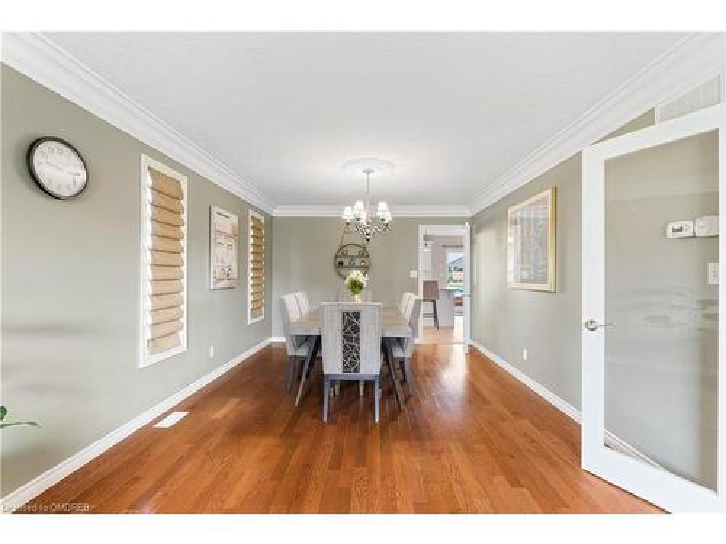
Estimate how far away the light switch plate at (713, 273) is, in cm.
168.9
